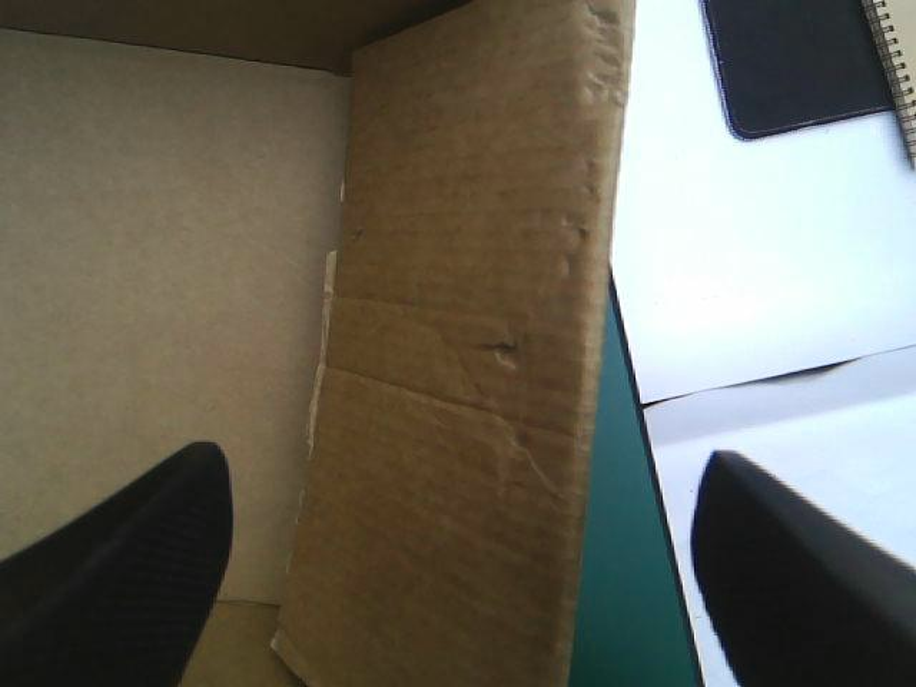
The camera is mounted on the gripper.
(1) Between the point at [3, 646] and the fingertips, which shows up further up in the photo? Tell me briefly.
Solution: In the photo, the fingertips appear further up.
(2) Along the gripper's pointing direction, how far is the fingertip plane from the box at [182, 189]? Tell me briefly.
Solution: 13.5 centimetres.
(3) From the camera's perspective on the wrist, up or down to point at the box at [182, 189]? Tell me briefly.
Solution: Looks like up.
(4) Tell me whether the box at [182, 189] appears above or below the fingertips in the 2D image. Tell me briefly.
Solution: In the 2D image, the box at [182, 189] is above the fingertips.
